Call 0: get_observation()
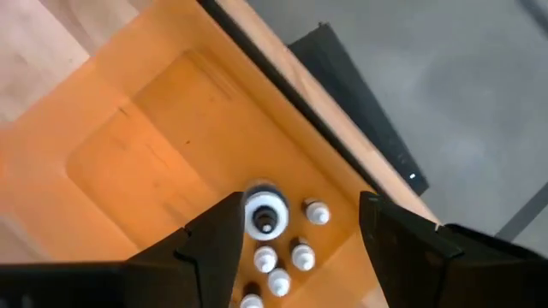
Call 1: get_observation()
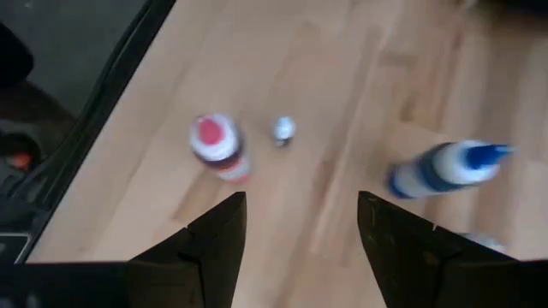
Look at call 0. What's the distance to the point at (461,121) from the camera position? 1142 mm.
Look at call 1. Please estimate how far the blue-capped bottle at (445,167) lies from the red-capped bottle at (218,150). 145 mm.
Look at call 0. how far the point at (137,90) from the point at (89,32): 66 mm.
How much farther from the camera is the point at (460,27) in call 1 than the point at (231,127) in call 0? 47 mm.
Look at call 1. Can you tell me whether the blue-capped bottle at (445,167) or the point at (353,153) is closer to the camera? The blue-capped bottle at (445,167).
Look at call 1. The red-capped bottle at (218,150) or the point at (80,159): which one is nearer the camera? The red-capped bottle at (218,150).
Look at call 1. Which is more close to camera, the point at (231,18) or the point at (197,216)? The point at (197,216).
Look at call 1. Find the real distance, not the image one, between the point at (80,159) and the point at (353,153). 260 mm.
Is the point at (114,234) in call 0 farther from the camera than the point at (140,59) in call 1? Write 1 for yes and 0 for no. 0
